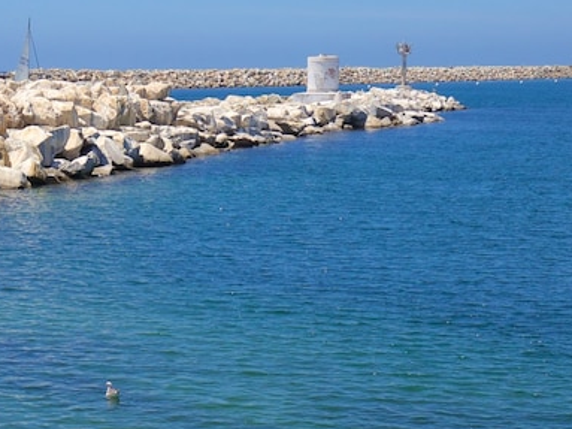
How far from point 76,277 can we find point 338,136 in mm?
39972

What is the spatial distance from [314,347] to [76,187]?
2094 centimetres

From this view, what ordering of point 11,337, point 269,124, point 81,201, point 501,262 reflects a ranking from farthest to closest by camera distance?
point 269,124
point 81,201
point 501,262
point 11,337

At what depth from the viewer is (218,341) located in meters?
16.4

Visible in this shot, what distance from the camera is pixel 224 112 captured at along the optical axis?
56.1m

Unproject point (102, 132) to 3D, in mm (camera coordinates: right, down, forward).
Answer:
(-6514, -2933, 42817)

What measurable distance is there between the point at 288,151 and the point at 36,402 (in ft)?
125

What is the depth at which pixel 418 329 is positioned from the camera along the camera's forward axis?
17.3 m

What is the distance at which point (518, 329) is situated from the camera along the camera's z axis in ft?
57.5

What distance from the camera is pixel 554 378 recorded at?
48.7 feet

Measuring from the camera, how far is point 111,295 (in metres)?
19.5

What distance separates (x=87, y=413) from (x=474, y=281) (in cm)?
987

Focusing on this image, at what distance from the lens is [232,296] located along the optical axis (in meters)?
19.5

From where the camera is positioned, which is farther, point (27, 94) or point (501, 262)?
point (27, 94)

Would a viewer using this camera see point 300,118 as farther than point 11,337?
Yes

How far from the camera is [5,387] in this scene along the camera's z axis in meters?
13.8

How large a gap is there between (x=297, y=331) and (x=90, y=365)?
340 cm

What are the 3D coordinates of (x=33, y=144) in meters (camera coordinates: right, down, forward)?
(-7.74, -2.17, 36.75)

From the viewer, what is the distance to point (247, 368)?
14.9 meters

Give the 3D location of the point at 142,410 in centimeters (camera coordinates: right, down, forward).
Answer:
(-155, 212, 1306)

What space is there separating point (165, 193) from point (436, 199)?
7.53m

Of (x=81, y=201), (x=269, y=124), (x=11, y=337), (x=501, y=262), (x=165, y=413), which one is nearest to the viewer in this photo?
(x=165, y=413)
